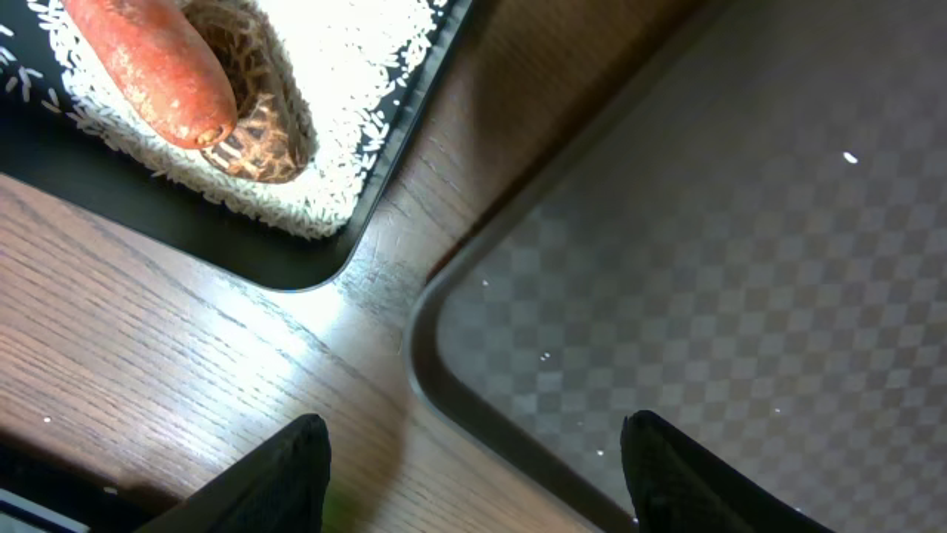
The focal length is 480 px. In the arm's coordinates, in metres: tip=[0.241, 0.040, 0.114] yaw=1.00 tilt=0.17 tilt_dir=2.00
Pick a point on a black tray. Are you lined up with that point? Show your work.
Black tray: pixel (54, 157)
Going straight down, the gripper lands at: (448, 256)
Offset right in the image ≈ -0.141 m
Offset up in the image ≈ 0.045 m
Image right, in the arm's axes = (cos(yaw), sin(yaw)) = (cos(1.00), sin(1.00)) = (0.540, 0.841)
Image up, in the arm's axes = (-sin(yaw), cos(yaw)) = (-0.841, 0.540)
Move = offset right × image right + offset up × image up = -0.141 × (0.540, 0.841) + 0.045 × (-0.841, 0.540) = (-0.114, -0.094) m
Target = tip + move = (0.241, 0.040) + (-0.114, -0.094) = (0.127, -0.054) m
Distance to move = √((-0.114)² + (-0.094)²) = 0.148 m
Lined up (within 0.02 m)? 0.148 ≥ 0.02, so no
